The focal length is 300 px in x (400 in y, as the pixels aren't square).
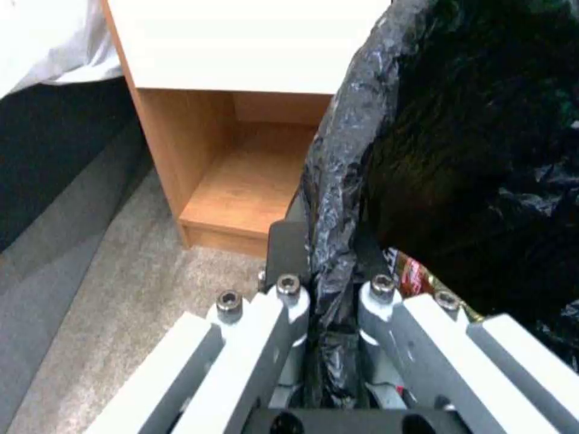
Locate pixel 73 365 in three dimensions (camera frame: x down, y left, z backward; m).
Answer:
(0.189, 0.360, -0.490)

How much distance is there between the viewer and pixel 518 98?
157mm

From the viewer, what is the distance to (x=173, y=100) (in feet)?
1.75

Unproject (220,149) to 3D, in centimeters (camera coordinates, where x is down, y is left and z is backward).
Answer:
(-12.0, 16.3, -71.1)

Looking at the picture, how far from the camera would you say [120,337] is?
0.51 m

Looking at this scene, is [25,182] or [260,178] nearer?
[25,182]

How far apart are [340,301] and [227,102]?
0.70m

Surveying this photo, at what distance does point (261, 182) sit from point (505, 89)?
506mm

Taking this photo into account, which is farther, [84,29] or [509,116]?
[84,29]

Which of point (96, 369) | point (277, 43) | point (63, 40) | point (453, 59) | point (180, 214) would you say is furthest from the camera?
point (180, 214)

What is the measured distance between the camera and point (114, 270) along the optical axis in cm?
60.7

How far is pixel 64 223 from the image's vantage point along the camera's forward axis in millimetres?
545

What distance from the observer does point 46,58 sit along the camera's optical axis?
385 millimetres

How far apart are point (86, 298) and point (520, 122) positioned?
0.68 meters

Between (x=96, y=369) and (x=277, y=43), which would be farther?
(x=96, y=369)

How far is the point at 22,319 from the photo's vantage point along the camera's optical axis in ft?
1.50

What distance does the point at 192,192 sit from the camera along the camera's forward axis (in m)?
0.62

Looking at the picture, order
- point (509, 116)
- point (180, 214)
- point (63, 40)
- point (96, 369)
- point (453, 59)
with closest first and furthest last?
point (453, 59) < point (509, 116) < point (63, 40) < point (96, 369) < point (180, 214)

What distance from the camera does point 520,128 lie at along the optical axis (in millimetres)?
169

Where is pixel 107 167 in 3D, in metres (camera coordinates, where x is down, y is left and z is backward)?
(-0.084, 0.422, -0.683)

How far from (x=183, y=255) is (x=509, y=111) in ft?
1.90

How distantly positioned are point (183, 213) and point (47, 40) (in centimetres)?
28.8

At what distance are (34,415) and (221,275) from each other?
0.32 meters
